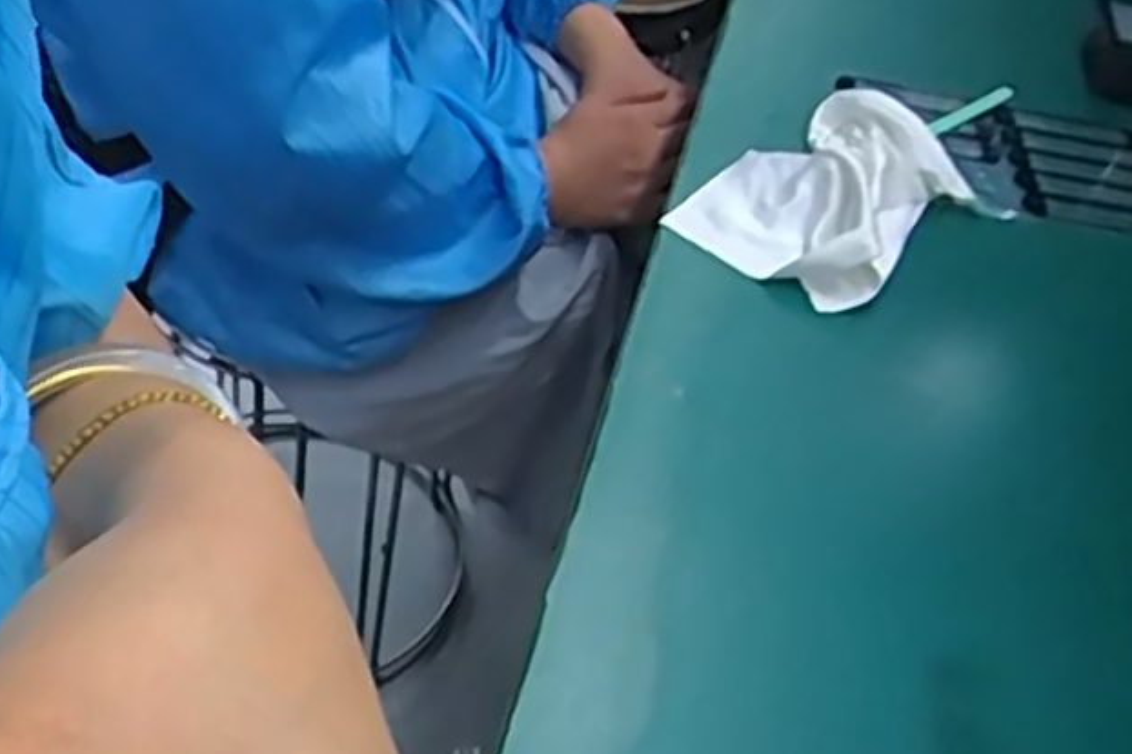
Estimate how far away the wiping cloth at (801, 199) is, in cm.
53.9
